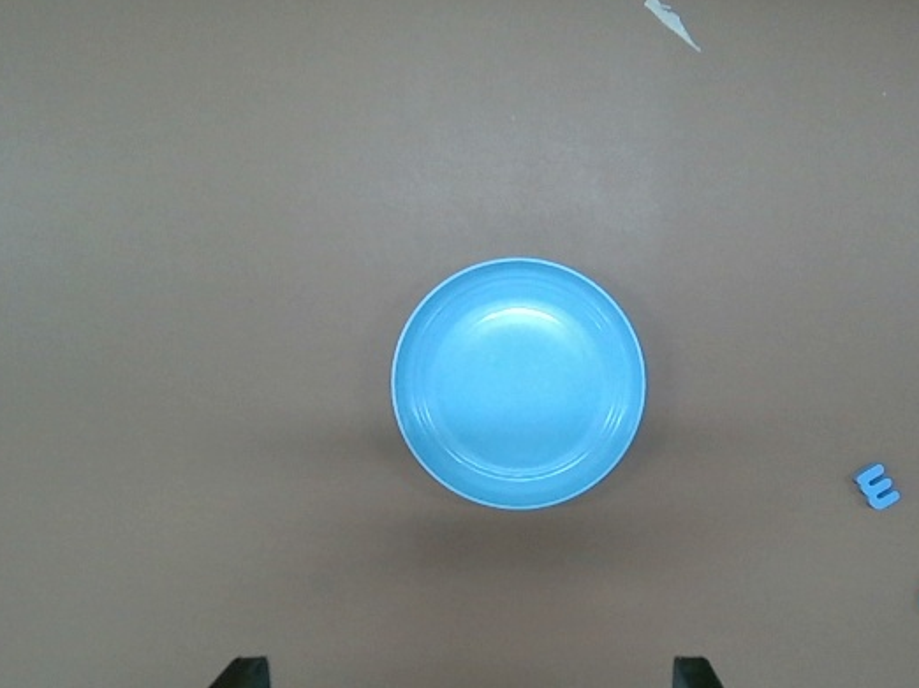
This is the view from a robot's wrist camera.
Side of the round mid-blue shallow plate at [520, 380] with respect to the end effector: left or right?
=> Right.
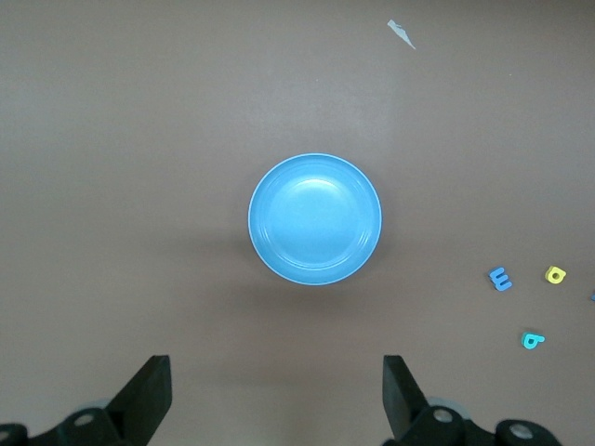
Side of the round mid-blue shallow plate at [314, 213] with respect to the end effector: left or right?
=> Right.
